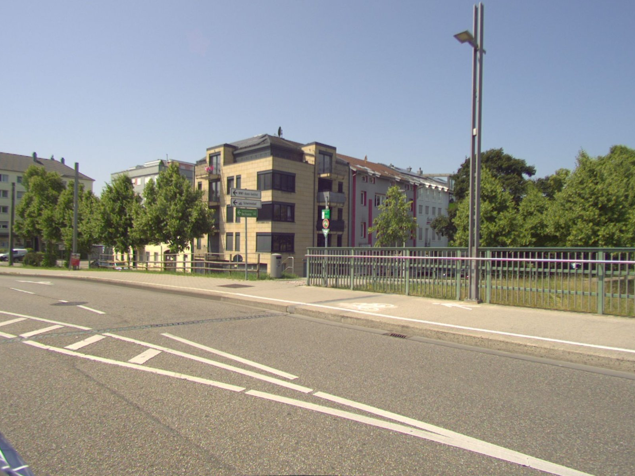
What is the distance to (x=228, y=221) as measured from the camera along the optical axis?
127ft

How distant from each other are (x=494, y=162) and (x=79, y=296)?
40563 millimetres

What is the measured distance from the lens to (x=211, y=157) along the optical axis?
40.6 meters

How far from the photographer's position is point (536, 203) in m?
34.7

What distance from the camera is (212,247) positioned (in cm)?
4045

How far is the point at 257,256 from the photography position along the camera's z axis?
3525 cm

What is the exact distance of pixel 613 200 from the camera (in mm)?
24599

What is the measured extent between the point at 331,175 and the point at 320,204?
2831 mm

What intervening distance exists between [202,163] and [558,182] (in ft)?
119

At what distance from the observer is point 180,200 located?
24.1 m

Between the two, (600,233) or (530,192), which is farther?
(530,192)

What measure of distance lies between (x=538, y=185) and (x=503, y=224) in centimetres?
1510

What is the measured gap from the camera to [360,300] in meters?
10.1

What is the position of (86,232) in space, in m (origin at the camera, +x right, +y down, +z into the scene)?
(-18.05, -0.40, 30.22)

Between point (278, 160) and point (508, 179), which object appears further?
point (508, 179)

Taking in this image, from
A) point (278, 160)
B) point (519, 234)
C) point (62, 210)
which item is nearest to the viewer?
point (519, 234)

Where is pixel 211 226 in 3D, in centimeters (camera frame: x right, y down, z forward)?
(-690, -74, 2544)

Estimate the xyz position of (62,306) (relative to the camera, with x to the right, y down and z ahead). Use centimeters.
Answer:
(-641, 168, 969)

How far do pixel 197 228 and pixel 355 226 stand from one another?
21.0 metres

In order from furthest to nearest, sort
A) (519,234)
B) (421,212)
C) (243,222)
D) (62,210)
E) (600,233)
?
(421,212) → (62,210) → (243,222) → (519,234) → (600,233)

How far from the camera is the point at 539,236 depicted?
3447 cm

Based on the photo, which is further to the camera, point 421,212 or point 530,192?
point 421,212

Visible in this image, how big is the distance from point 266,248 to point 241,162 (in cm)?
990
